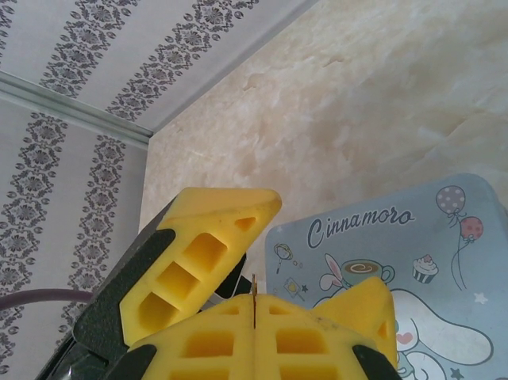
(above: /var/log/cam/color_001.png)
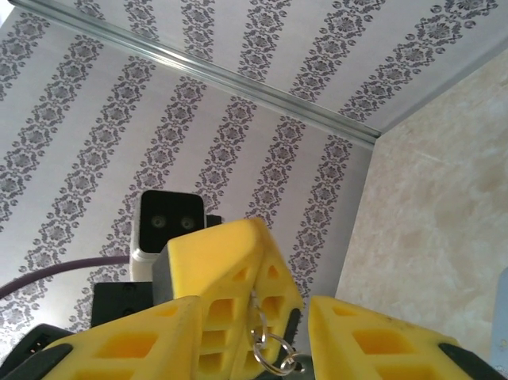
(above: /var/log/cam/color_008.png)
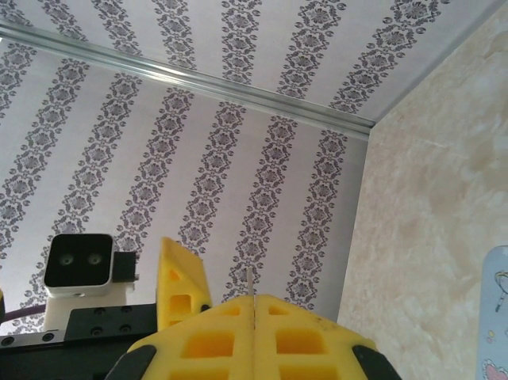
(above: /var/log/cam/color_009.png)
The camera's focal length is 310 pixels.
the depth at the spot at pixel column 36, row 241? ~67.4 cm
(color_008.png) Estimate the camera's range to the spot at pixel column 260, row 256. ~10.8 cm
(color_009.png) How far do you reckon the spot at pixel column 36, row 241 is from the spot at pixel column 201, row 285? ~68.6 cm
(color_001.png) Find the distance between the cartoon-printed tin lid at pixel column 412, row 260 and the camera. ~18.9 cm
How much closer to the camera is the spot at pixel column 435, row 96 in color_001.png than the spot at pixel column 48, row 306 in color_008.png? 36.1 cm
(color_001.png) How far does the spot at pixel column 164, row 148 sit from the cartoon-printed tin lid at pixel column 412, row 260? ~58.9 cm
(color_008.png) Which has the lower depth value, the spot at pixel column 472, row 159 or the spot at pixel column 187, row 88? the spot at pixel column 472, row 159
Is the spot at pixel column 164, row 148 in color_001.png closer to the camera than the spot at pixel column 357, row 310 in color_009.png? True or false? false
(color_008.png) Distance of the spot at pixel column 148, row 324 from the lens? ~7.3 cm
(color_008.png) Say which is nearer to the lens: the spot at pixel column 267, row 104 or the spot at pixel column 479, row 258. the spot at pixel column 479, row 258
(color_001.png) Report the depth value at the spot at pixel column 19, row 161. ~61.0 cm
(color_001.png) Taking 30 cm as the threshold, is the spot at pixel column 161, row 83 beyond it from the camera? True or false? true
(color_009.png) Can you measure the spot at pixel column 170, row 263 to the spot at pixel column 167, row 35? ~65.1 cm
